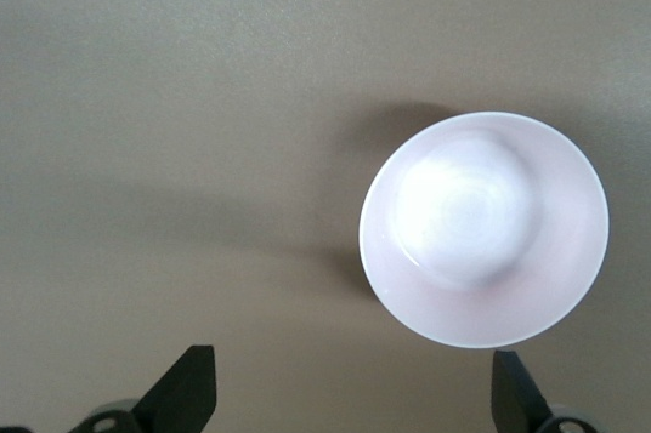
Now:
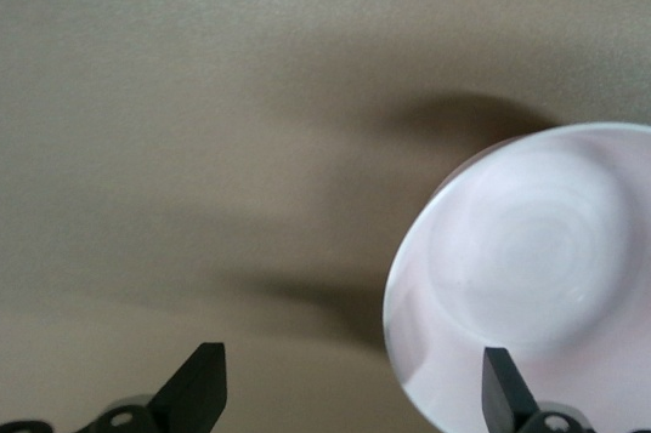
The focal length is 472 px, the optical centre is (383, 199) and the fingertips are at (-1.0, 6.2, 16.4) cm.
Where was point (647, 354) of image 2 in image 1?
[545, 280]
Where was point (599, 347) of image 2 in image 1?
[516, 279]
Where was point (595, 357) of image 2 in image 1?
[513, 286]
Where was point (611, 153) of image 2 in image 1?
[509, 138]
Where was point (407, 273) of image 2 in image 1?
[379, 232]
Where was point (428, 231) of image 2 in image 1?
[392, 202]
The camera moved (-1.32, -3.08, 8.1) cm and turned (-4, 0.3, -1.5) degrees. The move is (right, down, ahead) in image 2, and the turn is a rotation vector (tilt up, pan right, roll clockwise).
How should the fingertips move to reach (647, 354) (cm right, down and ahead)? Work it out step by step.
Same point in image 1: (545, 280)
Lens distortion: small
Corrected for the turn = (545, 280) rotated by (4, -0.3, 1.5) degrees = (539, 250)
Shift in x = 539 - 647 = -108 px
Pixels from centre = 539 - 383 = 156 px
Depth = (focal length * move right - pixels from centre * move ahead) / shift = (472 * (-1.32) - 156 * 8.1) / (-108) = (-623.04 - 1263.6) / (-108) = -1886.64 / (-108) = 17.5 cm
Right of the camera = (x - centre x) * depth / focal length = (647 - 383) * 17.5 / 472 = 9.8 cm
Down from the camera = (y - centre y) * depth / focal length = (354 - 199) * 17.5 / 472 = 5.7 cm
From the fingertips = (right, down, depth) - fingertips = (9.8, 5.7, 17.5) - (-1.0, 6.2, 16.4) = (10.8, -0.5, 1.1) cm
Between the fingers? no
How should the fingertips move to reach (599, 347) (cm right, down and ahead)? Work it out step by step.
Same point in image 1: (516, 279)
Lens distortion: small
Corrected for the turn = (516, 279) rotated by (4, -0.3, 1.5) degrees = (510, 249)
Shift in y = 249 - 347 = -98 px
Pixels from centre = 249 - 199 = 50 px
Depth = (focal length * move down - pixels from centre * move ahead) / shift = (472 * (-3.08) - 50 * 8.1) / (-98) = (-1453.76 - 405) / (-98) = -1858.76 / (-98) = 19.0 cm
Right of the camera = (x - centre x) * depth / focal length = (599 - 383) * 19.0 / 472 = 8.7 cm
Down from the camera = (y - centre y) * depth / focal length = (347 - 199) * 19.0 / 472 = 6.0 cm
From the fingertips = (right, down, depth) - fingertips = (8.7, 6.0, 19.0) - (-1.0, 6.2, 16.4) = (9.7, -0.2, 2.6) cm
Between the fingers? no
